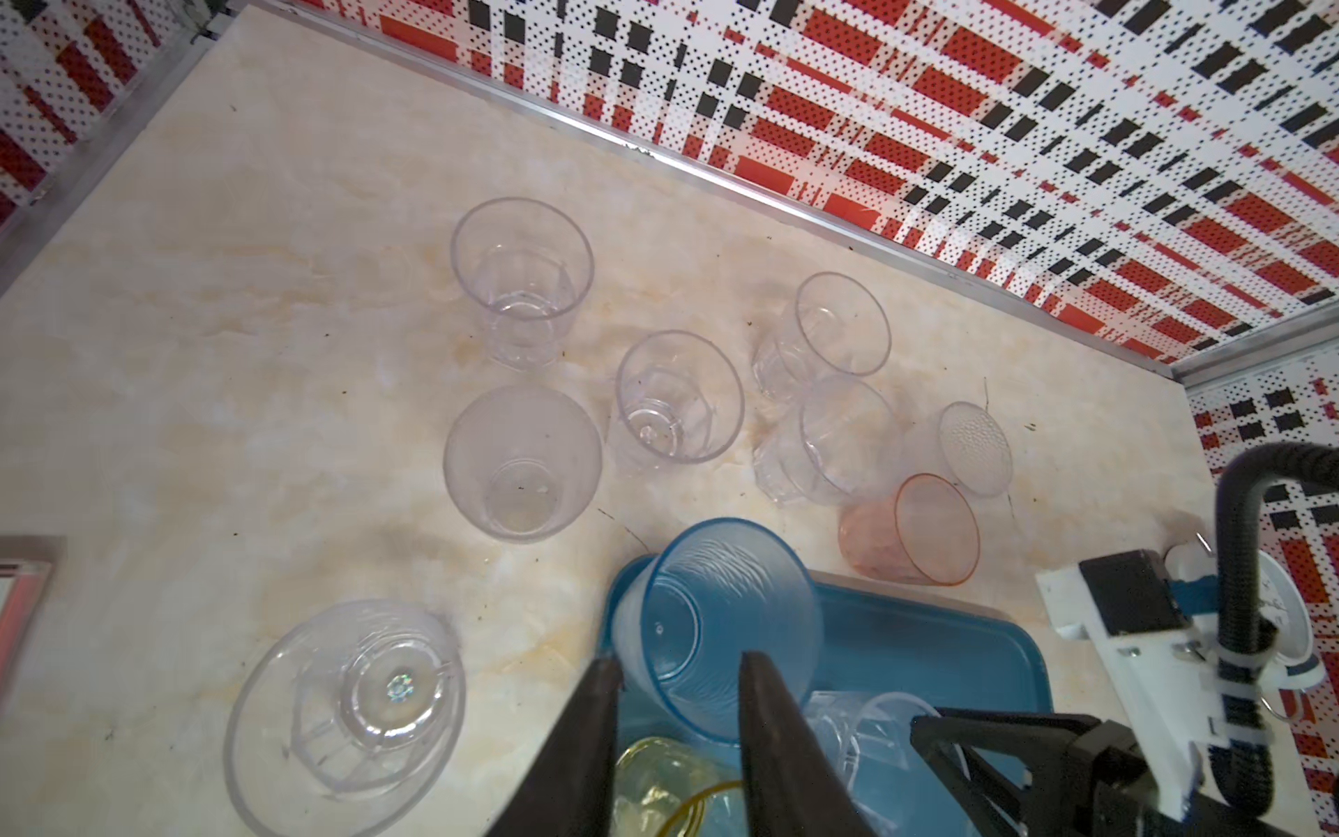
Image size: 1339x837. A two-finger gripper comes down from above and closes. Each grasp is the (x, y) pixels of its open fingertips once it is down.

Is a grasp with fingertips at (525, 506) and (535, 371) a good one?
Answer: Yes

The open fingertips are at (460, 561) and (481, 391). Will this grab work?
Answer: Yes

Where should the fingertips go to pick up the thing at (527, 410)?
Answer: [[439, 497], [604, 474]]

